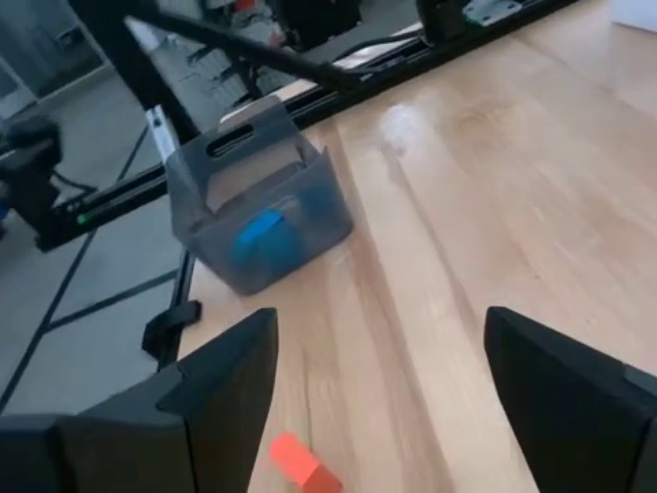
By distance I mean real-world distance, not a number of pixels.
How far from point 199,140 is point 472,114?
283mm

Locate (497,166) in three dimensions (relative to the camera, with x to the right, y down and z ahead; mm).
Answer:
(142, -67, 369)

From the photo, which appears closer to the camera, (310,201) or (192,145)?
(310,201)

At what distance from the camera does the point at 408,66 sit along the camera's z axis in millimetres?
546

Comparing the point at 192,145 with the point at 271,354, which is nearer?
the point at 271,354

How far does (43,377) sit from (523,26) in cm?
223.0

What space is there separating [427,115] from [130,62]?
0.343 m

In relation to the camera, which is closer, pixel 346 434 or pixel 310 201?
pixel 346 434

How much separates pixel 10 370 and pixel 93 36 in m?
2.206

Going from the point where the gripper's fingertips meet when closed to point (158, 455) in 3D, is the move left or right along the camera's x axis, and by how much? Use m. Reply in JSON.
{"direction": "left", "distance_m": 0.033}

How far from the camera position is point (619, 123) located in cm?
34.1

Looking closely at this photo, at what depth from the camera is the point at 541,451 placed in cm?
8.0

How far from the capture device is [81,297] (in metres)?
2.323

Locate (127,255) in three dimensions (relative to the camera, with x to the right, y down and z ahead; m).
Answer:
(-1.099, 0.049, 2.446)

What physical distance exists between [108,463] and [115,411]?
0.058ft

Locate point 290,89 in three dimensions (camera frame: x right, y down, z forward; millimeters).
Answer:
(-57, -237, 672)

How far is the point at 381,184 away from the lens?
421mm

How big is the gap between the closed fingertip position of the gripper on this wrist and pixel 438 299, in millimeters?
199

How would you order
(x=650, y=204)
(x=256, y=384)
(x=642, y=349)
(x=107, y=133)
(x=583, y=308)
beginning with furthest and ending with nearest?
(x=107, y=133) > (x=650, y=204) > (x=583, y=308) > (x=642, y=349) > (x=256, y=384)

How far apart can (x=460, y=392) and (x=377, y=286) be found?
0.346 feet

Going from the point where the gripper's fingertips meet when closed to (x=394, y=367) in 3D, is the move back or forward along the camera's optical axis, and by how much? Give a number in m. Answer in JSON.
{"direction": "forward", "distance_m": 0.166}

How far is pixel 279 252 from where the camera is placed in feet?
1.198

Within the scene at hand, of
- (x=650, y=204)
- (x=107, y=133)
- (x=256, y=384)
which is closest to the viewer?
(x=256, y=384)

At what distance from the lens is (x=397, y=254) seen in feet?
1.134

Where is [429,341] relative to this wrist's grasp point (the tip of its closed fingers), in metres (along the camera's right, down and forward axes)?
(0.051, 0.041, 0.169)

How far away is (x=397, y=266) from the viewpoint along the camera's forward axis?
0.336 metres

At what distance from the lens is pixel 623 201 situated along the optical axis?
0.288 m
